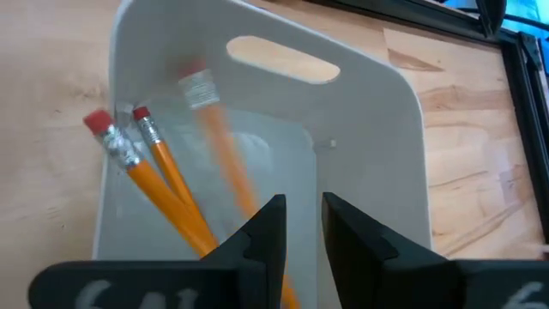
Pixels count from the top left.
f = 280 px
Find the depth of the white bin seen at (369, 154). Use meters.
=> 0.164 meters.
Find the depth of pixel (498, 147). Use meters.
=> 0.376 meters.
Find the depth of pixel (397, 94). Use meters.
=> 0.143 meters.
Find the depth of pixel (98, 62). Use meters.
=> 0.142 meters.
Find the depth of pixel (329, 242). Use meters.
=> 0.093 meters.
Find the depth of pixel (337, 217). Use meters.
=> 0.084 meters.
